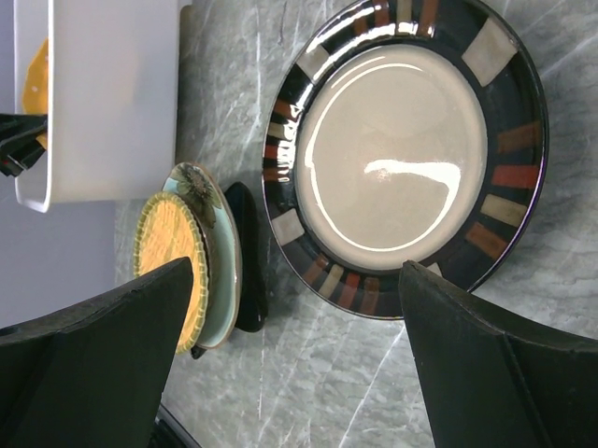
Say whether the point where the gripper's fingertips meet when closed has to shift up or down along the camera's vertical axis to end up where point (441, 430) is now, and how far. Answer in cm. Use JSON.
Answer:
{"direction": "down", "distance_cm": 4.0}

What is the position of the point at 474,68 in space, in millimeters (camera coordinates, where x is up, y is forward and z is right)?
(89, 211, 97)

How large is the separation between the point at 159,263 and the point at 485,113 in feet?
1.26

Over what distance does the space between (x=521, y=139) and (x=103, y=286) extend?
0.82 meters

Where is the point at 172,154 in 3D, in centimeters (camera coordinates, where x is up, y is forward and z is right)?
(9.4, 50.9, -18.5)

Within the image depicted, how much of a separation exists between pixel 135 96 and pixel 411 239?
39.1 centimetres

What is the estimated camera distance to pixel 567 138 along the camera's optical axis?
204 mm

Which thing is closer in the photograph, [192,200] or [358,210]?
[358,210]

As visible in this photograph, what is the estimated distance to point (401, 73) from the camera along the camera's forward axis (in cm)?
25.2

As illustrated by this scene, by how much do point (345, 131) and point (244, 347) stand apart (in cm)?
28.0

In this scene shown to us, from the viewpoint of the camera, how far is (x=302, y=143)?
0.32 meters

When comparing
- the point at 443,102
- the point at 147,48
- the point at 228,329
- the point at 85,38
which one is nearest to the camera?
the point at 443,102

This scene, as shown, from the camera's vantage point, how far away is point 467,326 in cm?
8.4

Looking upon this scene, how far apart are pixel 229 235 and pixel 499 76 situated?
9.66 inches

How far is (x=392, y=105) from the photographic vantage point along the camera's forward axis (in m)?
0.26

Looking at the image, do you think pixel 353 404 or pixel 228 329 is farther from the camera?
pixel 228 329

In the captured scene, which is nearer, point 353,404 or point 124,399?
point 124,399

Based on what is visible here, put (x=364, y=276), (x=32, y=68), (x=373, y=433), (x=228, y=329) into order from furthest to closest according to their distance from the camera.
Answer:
(x=32, y=68) > (x=228, y=329) > (x=373, y=433) > (x=364, y=276)

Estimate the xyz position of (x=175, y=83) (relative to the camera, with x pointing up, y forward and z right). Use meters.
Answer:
(0.190, 0.502, -0.180)

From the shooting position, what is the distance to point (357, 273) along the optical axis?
27.7 centimetres

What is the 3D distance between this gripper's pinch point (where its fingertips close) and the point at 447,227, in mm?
126

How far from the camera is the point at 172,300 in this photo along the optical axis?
128 millimetres

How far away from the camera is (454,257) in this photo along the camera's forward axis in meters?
0.22

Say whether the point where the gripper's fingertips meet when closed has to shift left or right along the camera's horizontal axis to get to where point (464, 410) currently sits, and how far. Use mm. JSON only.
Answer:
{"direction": "right", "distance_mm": 43}

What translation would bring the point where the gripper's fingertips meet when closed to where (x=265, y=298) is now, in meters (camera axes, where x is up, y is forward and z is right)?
(-0.060, 0.227, -0.036)

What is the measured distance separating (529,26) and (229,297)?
0.31m

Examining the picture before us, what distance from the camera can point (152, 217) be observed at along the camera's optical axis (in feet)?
1.44
